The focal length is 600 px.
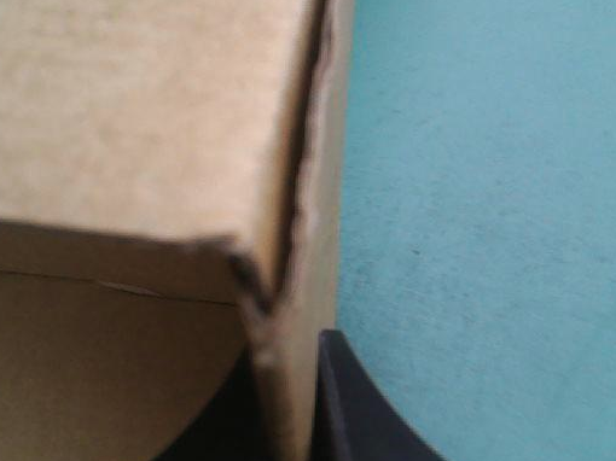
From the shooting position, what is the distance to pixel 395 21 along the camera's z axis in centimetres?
35.2

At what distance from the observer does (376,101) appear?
0.33 meters

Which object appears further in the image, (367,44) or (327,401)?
(367,44)

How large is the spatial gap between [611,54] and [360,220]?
16.9 centimetres

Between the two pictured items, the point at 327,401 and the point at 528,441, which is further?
the point at 528,441

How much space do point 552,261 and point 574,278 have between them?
12 millimetres

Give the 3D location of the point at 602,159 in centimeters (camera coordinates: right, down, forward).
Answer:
(15.1, -3.7, 31.3)

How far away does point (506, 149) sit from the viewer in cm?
31.8

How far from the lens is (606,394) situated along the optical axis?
275mm

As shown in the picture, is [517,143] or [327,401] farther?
[517,143]

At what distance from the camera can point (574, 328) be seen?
28.5 centimetres

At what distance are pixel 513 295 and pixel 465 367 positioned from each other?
0.04m

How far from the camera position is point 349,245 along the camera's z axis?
30.5 centimetres

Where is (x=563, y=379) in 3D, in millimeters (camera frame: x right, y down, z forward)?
(116, 68, 278)

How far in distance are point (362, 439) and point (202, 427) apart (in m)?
0.02

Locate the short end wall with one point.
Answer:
(311, 257)

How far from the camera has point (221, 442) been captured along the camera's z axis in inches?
3.12

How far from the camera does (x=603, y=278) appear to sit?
0.29m
